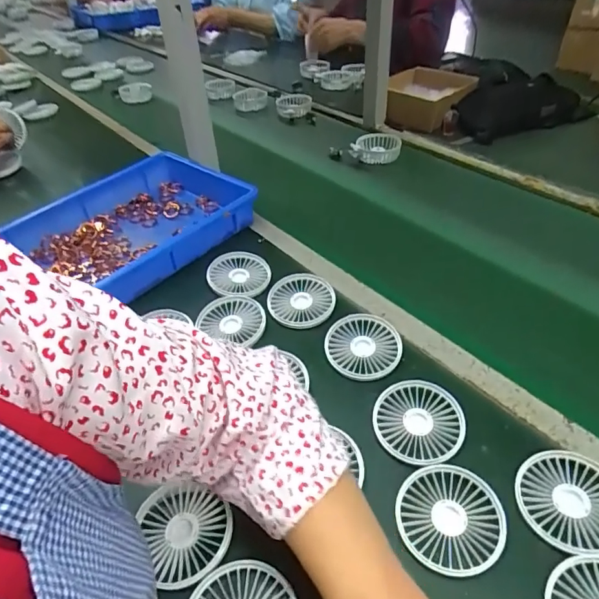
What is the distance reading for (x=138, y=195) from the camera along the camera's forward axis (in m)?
0.77

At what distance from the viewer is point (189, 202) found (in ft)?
2.58

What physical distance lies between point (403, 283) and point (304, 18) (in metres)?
0.83

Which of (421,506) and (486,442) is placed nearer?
(421,506)

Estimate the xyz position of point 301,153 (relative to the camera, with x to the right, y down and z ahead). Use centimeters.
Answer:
(0.5, -30.4, 96.4)

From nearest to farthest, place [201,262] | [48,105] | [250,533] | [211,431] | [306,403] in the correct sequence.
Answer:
[211,431], [306,403], [250,533], [201,262], [48,105]

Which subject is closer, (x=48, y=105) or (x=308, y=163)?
(x=308, y=163)

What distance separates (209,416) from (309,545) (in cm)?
10.6

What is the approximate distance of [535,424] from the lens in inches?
18.46

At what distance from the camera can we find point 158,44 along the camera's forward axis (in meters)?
1.43

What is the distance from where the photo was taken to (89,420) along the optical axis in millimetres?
239

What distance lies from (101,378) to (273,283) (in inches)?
16.02

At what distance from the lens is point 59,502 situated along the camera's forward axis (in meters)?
0.22

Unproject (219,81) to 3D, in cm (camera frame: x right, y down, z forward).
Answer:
(-21.6, -59.1, 125.3)

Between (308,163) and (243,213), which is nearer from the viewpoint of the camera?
(243,213)

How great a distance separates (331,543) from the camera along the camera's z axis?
11.85 inches

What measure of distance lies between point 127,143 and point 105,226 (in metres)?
0.36

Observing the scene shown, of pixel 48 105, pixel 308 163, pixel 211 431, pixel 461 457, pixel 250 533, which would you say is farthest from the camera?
pixel 48 105

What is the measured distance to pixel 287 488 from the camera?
30.8cm

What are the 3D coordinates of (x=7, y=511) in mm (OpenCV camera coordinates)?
(-122, 89, 194)

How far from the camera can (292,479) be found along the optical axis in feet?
1.02

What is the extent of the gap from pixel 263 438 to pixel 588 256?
0.62 metres

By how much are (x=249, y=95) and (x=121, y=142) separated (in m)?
0.34
